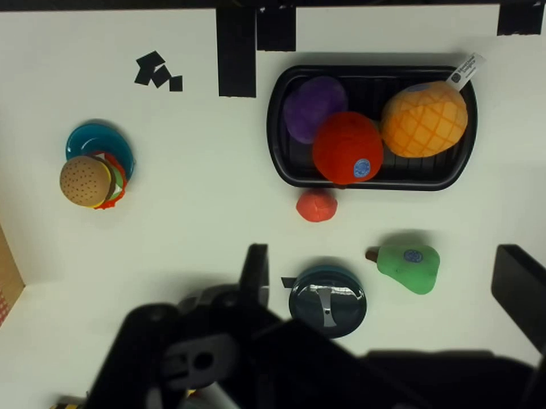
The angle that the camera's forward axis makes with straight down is 21 deg.
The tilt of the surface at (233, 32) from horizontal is 0 deg.
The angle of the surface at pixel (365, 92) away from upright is 87 deg.
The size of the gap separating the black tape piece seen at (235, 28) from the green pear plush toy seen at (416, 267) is 0.264 m.
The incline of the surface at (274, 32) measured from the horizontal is 1 deg.
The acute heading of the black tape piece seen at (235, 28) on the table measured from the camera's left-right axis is 89 deg.
